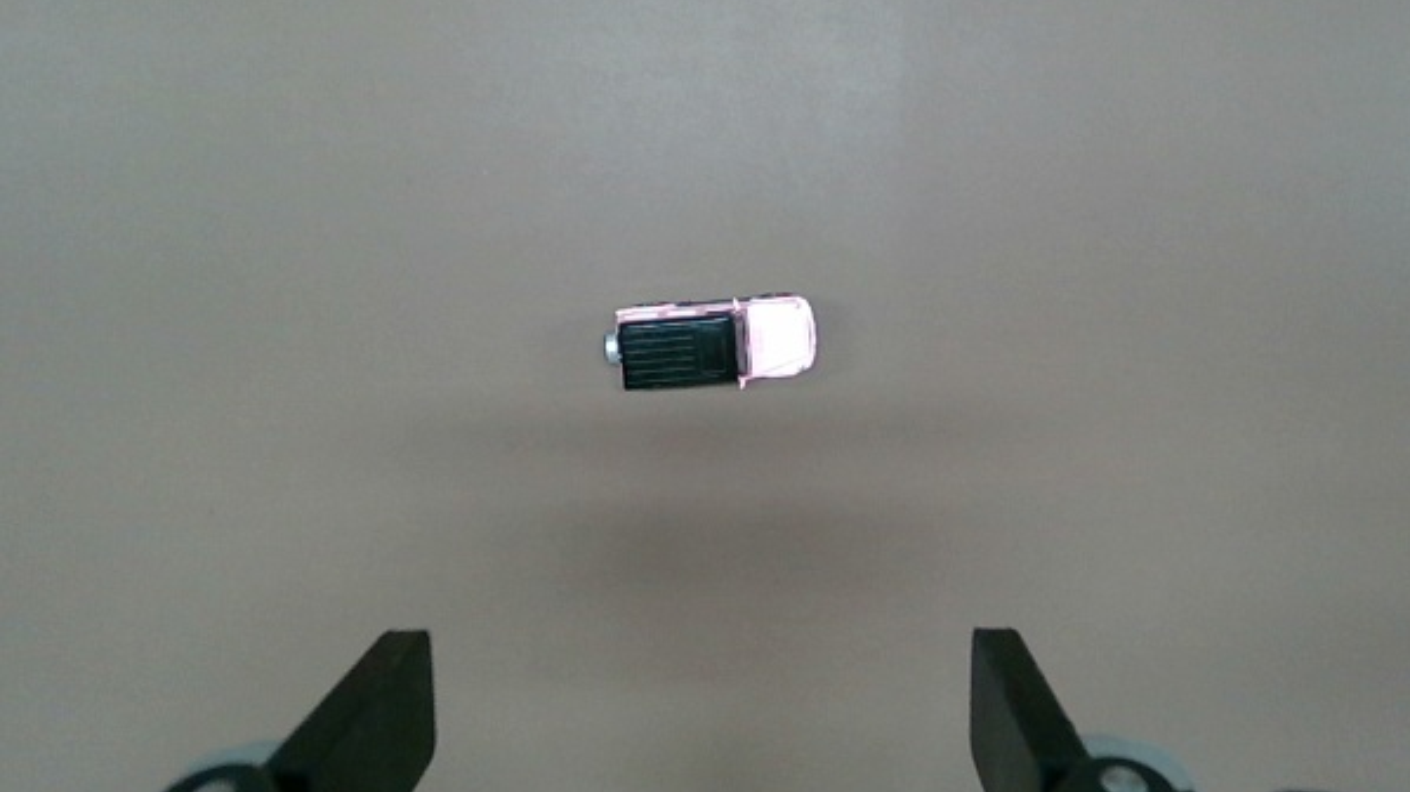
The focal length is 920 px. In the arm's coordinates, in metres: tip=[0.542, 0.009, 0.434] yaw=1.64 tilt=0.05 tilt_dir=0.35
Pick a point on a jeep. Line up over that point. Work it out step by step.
Jeep: at (715, 345)
Going straight down, the gripper lands at: (737, 311)
Offset right in the picture: about -0.013 m
Offset up in the picture: about -0.019 m
Picture right, in the arm's axes = (cos(yaw), sin(yaw)) = (cos(1.64), sin(1.64)) = (-0.069, 0.998)
Picture up, in the arm's axes = (-sin(yaw), cos(yaw)) = (-0.998, -0.069)
Move = offset right * picture right + offset up * picture up = -0.013 * (-0.069, 0.998) + (-0.019) * (-0.998, -0.069) = (0.020, -0.012) m
Goal = tip + move = (0.542, 0.009) + (0.020, -0.012) = (0.562, -0.003) m
Distance to move = sqrt(0.020^2 + (-0.012)^2) = 0.023 m
Already lined up (within 0.02 m)? 0.023 >= 0.02, so no
